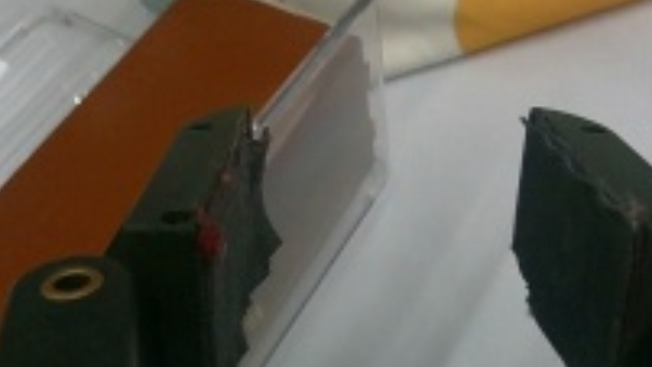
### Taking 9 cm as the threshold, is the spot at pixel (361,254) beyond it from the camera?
yep

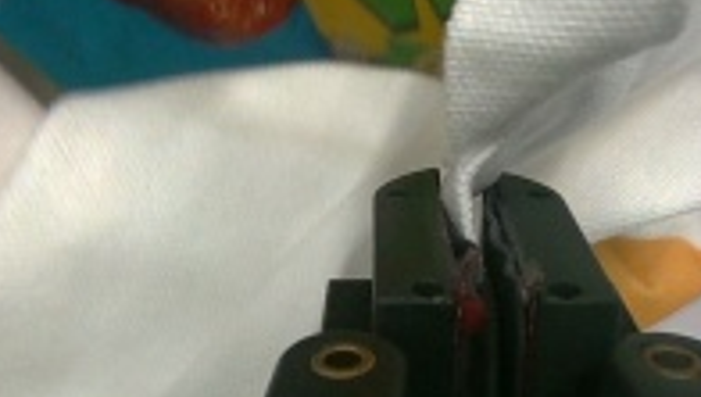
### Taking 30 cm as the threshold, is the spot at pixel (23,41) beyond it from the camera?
nope

